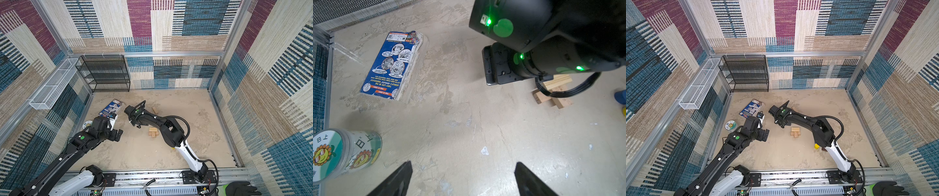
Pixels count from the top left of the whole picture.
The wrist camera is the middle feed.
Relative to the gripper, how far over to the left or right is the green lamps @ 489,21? 0.022 m right, approximately.
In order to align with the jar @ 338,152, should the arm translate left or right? The answer is left.
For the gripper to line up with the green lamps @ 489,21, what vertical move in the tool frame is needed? 0.097 m up in the wrist view.
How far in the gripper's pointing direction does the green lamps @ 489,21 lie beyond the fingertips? Something like 0.040 m.
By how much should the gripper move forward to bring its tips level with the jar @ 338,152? About 0.068 m.
